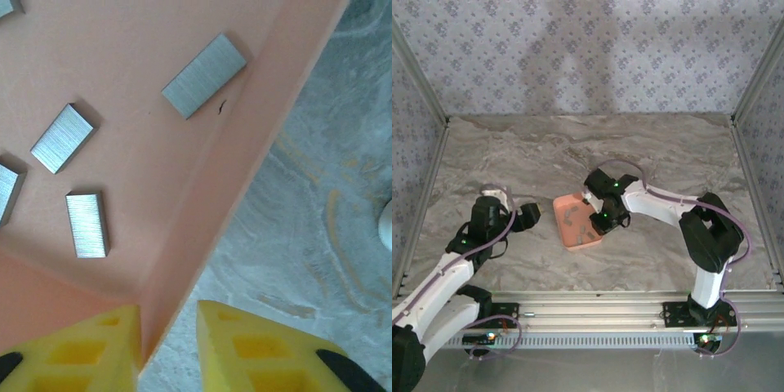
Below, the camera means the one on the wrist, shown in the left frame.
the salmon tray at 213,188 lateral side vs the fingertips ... right
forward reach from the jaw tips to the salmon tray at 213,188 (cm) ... 1.6
